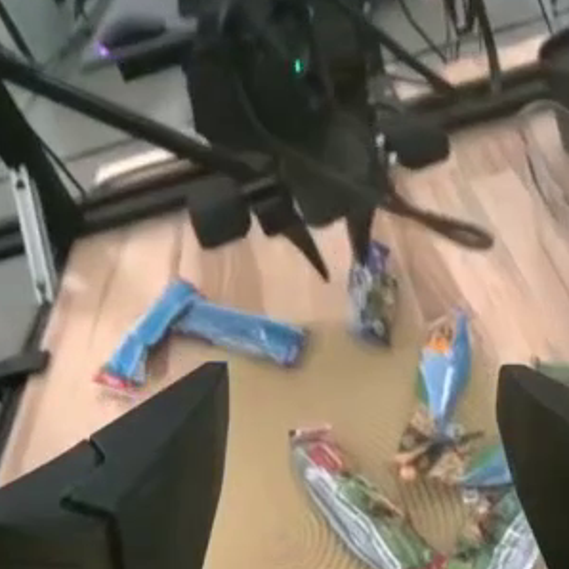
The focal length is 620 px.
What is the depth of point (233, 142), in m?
0.33
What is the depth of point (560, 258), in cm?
51.2
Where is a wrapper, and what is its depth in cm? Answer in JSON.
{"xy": [369, 522], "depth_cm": 36.0}
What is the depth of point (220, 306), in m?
0.54
